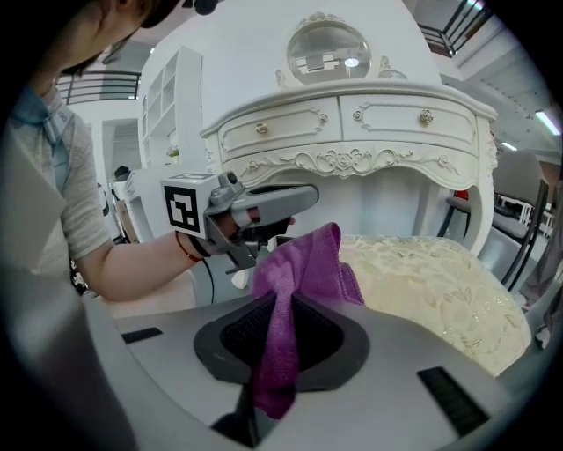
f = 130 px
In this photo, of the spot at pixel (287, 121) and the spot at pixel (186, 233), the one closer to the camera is the spot at pixel (186, 233).
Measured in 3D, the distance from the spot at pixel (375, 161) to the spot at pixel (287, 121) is 24.5 centimetres.
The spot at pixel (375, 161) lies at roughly 25.9 centimetres from the camera.
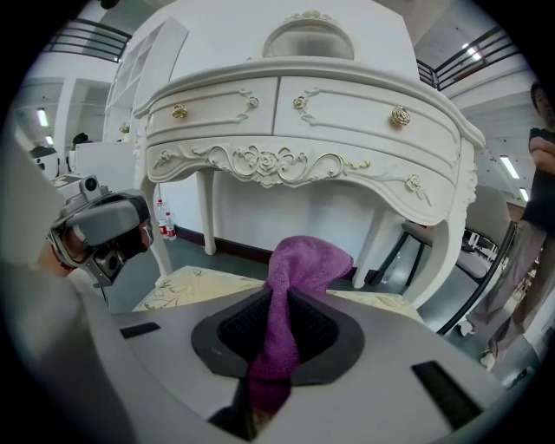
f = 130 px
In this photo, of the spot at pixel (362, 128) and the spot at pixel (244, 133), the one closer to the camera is the spot at pixel (362, 128).
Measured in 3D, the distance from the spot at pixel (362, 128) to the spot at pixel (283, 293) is 25.1 centimetres.
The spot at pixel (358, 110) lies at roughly 15.2 centimetres from the camera.
